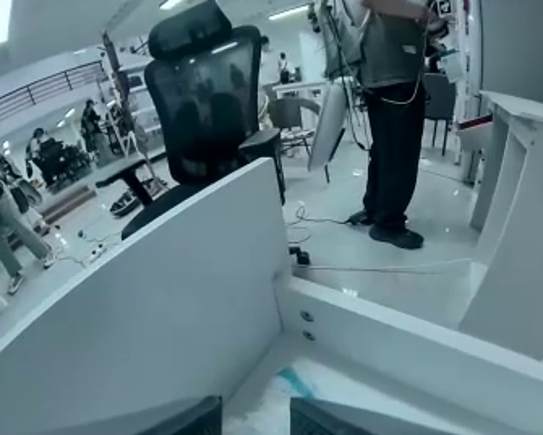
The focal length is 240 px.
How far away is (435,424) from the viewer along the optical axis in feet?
0.465

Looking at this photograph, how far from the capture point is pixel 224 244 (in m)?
0.167

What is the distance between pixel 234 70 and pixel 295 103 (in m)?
1.302

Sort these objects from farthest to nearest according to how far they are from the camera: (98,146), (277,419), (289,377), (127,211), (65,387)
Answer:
(98,146)
(127,211)
(289,377)
(277,419)
(65,387)

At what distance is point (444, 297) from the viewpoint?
35.50 inches

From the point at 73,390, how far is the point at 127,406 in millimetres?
40

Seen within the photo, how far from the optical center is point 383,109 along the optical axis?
3.391 feet

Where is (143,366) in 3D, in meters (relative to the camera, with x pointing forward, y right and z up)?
(0.119, -0.079, -0.088)

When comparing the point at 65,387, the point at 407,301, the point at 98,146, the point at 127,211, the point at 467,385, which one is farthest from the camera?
the point at 98,146

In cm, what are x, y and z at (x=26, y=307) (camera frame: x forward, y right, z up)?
(121.3, -180.0, -56.1)

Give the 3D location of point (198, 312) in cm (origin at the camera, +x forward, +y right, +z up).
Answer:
(15.4, -5.0, -6.4)

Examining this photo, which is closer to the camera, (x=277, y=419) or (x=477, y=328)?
(x=277, y=419)

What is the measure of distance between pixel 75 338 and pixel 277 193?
175 millimetres

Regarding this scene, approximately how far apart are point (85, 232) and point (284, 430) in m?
2.659

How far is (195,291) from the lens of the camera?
0.150m

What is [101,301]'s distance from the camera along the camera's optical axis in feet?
0.328

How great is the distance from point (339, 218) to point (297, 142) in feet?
2.729

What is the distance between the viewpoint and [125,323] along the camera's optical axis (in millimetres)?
111

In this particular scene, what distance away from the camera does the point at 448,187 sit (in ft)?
5.897

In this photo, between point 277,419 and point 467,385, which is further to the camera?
point 277,419

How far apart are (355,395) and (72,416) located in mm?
225

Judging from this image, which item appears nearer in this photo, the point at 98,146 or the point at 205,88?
the point at 205,88

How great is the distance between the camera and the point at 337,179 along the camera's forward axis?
2.190 m
